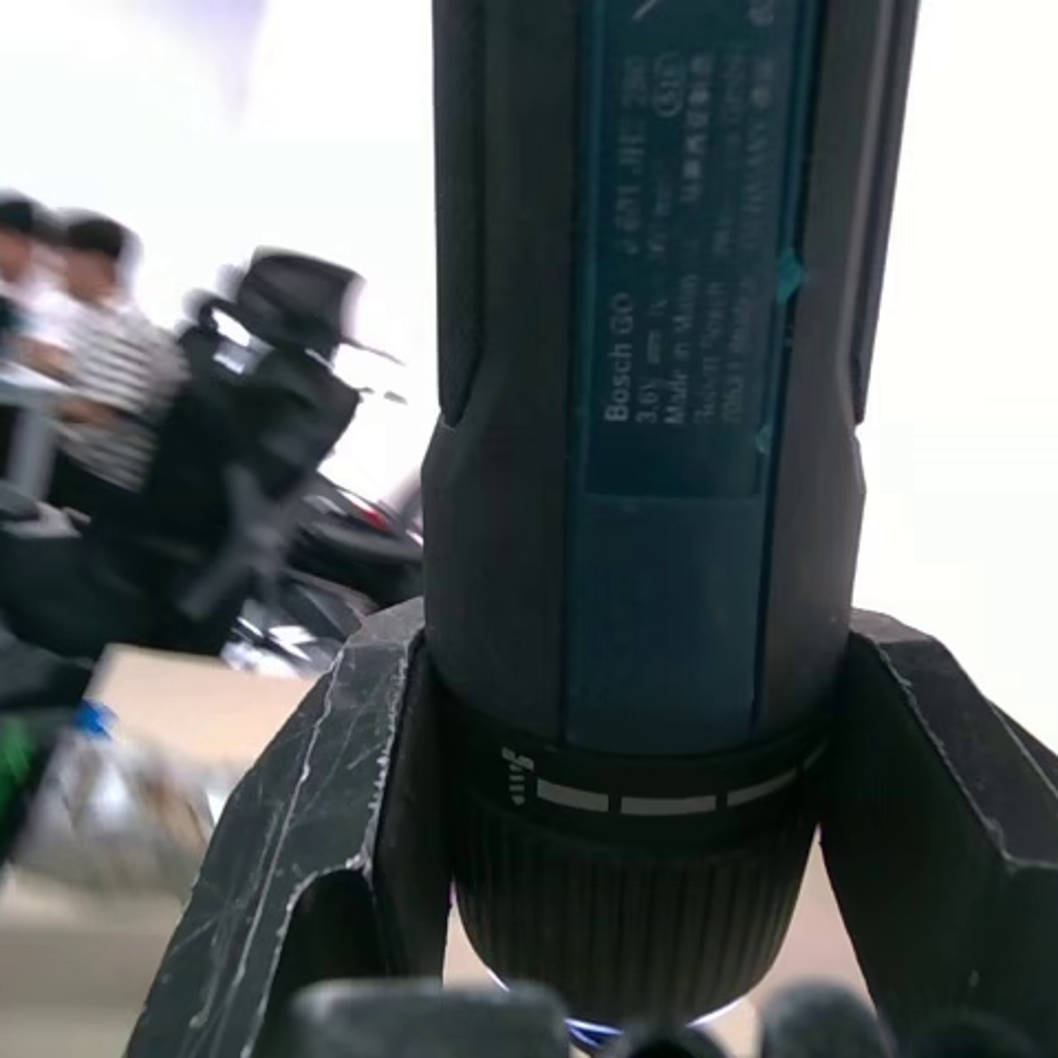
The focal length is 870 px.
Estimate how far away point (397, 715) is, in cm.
6.7
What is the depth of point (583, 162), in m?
0.057
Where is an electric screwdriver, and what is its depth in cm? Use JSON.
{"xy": [666, 170], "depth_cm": 5.7}
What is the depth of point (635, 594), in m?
0.064
